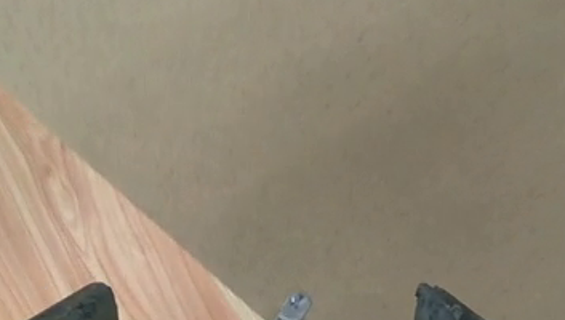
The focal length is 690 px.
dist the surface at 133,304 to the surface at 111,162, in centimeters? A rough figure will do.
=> 12 centimeters
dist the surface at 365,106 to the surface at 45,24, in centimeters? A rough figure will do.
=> 10 centimeters
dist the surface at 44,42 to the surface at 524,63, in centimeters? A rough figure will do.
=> 14 centimeters
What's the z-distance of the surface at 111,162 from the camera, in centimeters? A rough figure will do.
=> 22 centimeters
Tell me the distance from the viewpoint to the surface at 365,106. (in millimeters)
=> 206 millimeters
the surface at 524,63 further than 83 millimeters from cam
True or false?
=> True
